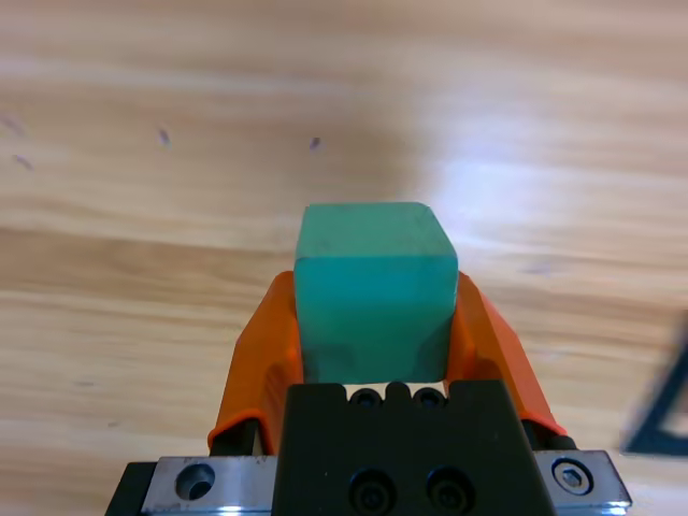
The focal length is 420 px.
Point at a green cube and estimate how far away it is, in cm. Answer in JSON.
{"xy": [370, 288], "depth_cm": 10.7}
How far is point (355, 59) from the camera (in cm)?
16.5
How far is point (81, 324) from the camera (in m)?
0.23
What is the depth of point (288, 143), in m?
0.18
